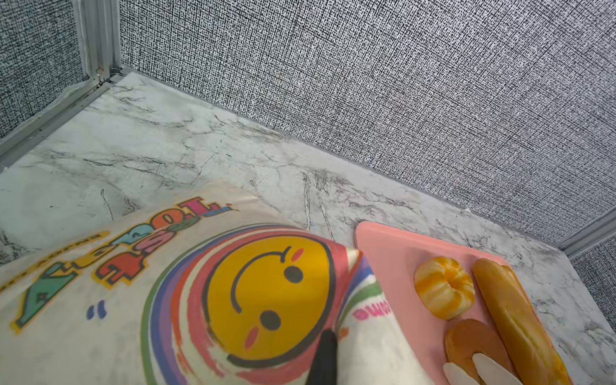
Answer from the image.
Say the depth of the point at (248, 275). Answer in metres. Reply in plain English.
The depth of the point at (248, 275) is 0.127 m.
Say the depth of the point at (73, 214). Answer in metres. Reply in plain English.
The depth of the point at (73, 214) is 0.336 m.
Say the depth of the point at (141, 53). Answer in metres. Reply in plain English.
The depth of the point at (141, 53) is 0.533 m.
